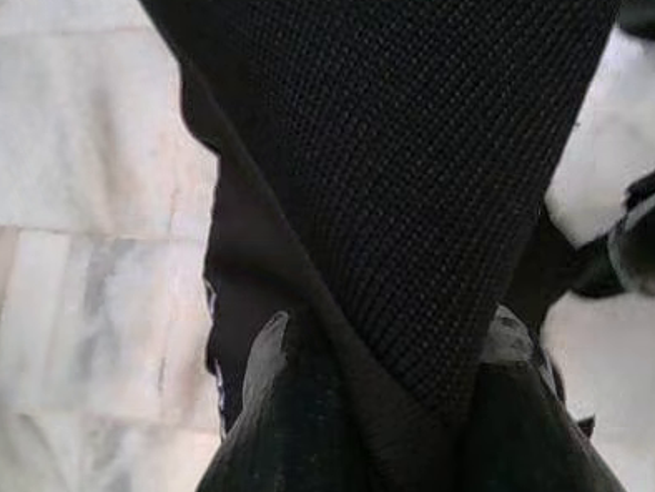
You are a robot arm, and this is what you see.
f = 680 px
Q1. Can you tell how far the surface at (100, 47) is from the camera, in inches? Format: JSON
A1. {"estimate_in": 40.7}

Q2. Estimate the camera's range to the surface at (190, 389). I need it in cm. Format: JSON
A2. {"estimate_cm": 94.9}

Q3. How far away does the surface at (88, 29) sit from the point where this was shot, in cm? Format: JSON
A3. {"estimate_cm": 104.4}

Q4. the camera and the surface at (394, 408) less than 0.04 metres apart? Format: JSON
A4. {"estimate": false}

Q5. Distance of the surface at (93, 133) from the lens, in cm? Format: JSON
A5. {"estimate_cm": 103.1}

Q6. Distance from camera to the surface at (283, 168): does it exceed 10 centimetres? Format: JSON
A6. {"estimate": false}

